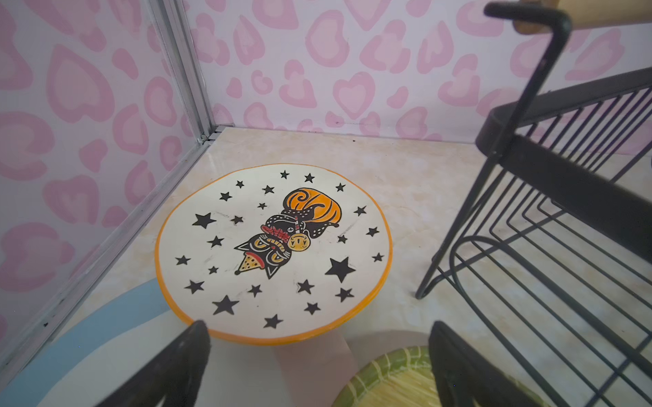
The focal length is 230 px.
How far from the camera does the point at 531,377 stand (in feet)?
0.580

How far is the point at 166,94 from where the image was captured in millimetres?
375

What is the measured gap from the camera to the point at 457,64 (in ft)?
1.229

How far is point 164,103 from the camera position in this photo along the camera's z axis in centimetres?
37.1

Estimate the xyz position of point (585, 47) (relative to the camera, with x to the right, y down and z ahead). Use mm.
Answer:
(376, -212, 352)

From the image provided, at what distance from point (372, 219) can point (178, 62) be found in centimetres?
40.0

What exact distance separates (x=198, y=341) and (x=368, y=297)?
0.122 meters

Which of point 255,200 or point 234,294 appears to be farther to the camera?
point 255,200

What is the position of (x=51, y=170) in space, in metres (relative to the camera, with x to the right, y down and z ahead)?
(-0.291, -0.033, 0.230)

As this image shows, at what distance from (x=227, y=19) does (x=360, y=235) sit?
0.376 metres

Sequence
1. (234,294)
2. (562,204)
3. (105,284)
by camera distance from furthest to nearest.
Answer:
(105,284) → (234,294) → (562,204)

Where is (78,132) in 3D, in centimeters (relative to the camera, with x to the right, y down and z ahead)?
(-28.5, -7.7, 25.1)

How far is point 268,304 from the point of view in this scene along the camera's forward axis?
17.9 centimetres

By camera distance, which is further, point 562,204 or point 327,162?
point 327,162

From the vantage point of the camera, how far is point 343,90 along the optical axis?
16.14 inches

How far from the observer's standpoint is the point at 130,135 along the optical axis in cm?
31.6

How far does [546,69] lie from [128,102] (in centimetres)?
42.8

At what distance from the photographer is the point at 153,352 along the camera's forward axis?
0.566 ft

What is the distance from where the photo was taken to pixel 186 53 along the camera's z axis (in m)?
0.370

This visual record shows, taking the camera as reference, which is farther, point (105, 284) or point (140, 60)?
point (140, 60)

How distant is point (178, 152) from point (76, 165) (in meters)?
0.167

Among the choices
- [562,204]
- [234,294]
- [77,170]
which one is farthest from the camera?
[77,170]

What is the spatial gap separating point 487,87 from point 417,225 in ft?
0.930
